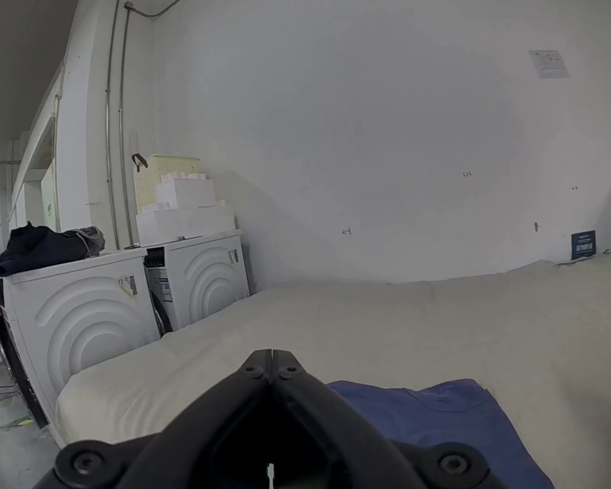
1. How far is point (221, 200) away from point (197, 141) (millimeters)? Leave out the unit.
570
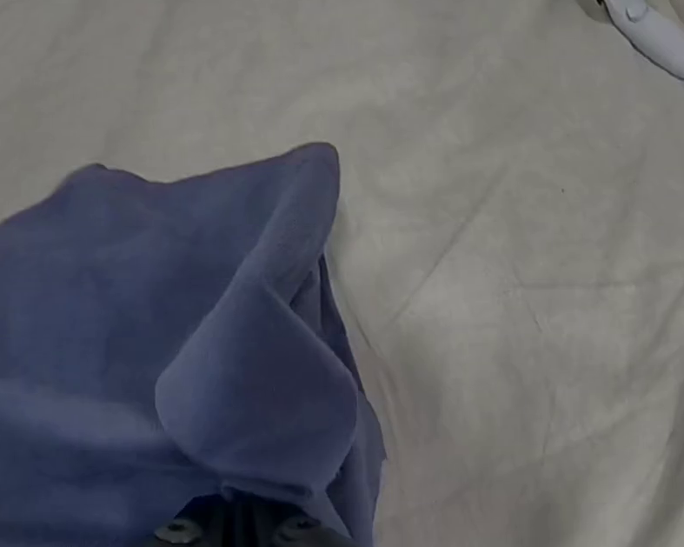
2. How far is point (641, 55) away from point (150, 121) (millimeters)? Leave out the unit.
371
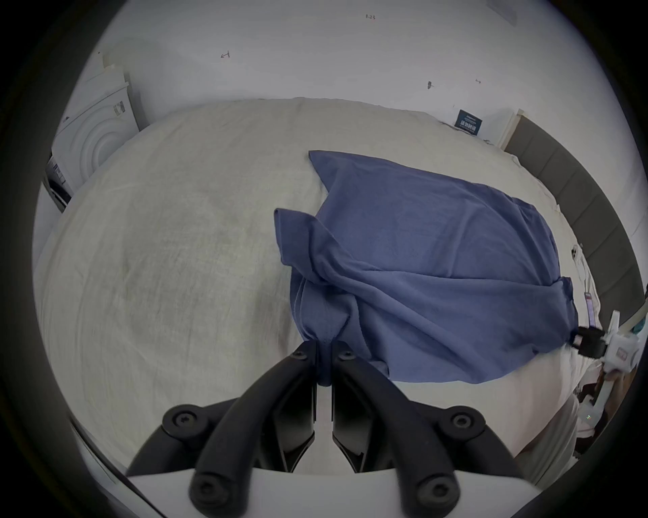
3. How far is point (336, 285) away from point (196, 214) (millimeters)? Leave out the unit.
205
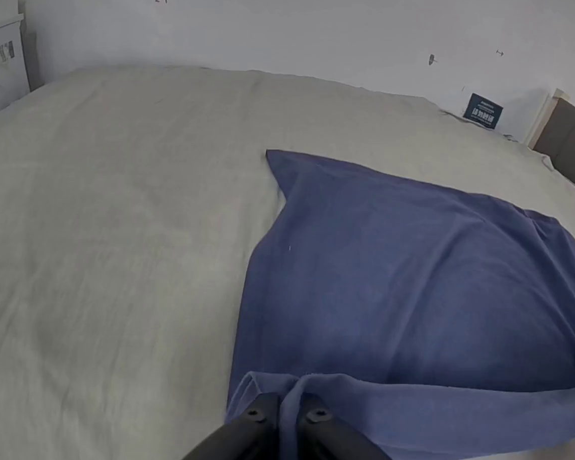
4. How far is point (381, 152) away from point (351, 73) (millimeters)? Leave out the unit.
638
